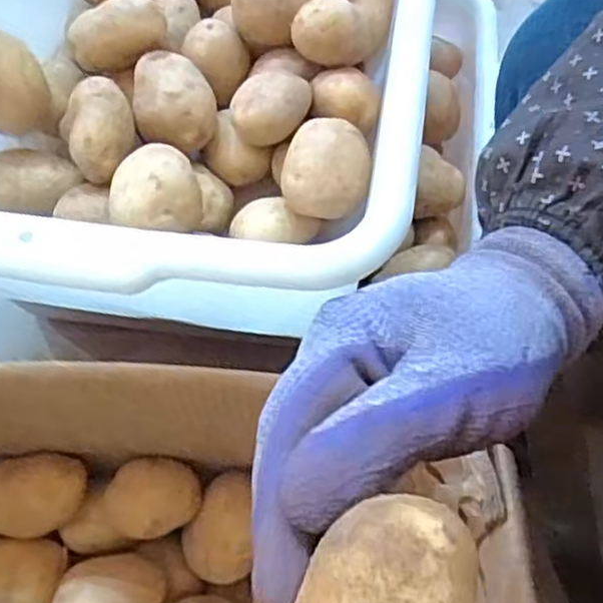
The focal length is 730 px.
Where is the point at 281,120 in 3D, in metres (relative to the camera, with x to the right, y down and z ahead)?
(-0.015, -0.136, 0.527)

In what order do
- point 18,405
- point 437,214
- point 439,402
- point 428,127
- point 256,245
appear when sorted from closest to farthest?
1. point 439,402
2. point 256,245
3. point 18,405
4. point 437,214
5. point 428,127

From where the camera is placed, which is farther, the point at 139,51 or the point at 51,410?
the point at 139,51

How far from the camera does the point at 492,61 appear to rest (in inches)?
25.96

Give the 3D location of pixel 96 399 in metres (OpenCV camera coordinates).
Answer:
(-0.113, 0.051, 0.418)

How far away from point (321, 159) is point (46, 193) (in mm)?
221

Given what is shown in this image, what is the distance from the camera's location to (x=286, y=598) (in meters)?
0.202

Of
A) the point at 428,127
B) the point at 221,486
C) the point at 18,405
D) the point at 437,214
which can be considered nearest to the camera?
the point at 18,405

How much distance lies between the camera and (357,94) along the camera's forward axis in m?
0.540

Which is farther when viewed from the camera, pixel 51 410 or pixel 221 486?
pixel 221 486

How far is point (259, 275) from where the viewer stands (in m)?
0.345

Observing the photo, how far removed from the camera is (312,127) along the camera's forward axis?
0.500m

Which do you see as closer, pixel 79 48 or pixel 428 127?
pixel 79 48

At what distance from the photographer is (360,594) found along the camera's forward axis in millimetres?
178

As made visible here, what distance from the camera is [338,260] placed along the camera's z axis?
0.352 m

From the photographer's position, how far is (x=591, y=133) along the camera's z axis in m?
0.252

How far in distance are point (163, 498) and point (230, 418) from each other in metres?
0.105

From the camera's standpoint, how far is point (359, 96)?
1.774ft

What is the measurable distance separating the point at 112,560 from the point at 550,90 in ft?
1.322

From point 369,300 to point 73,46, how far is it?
1.458 feet

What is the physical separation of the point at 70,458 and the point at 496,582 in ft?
0.954

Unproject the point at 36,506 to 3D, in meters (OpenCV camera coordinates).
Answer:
(-0.174, 0.130, 0.508)

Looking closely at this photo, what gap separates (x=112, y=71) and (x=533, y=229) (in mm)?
435
